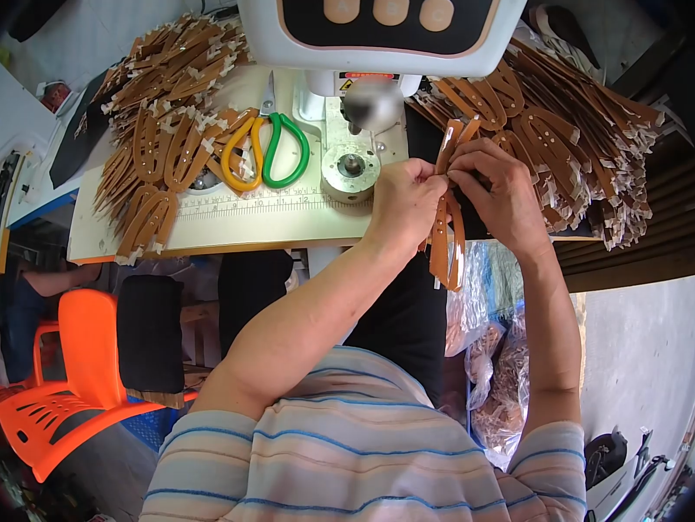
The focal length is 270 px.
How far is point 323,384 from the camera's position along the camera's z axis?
306 millimetres

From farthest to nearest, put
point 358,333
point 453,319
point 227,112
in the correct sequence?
point 453,319 > point 358,333 > point 227,112

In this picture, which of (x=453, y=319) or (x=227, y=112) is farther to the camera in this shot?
(x=453, y=319)

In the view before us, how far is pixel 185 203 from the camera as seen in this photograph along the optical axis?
0.280 m

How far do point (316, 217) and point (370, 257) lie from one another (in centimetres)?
9.8

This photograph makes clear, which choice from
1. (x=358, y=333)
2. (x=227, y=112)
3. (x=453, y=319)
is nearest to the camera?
(x=227, y=112)

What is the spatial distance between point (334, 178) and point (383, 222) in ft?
0.255

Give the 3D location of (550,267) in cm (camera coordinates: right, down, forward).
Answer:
(19.1, 0.6, 19.9)

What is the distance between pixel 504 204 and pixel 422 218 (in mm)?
77

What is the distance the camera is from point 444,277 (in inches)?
10.06

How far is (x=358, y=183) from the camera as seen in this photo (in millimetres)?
258

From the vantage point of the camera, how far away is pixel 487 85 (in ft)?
0.767

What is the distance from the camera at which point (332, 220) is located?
0.284 metres

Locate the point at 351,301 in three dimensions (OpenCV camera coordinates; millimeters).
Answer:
(4, 34, 226)

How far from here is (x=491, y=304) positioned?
0.822m

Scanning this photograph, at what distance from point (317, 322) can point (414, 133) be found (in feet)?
0.817

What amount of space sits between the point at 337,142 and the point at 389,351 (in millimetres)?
338

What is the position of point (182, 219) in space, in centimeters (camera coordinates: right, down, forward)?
(-19.7, -5.0, 27.4)

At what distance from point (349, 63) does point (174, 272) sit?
1.222 m

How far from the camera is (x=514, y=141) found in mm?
238

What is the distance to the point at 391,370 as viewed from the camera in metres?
0.384

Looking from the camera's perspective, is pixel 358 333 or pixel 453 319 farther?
pixel 453 319
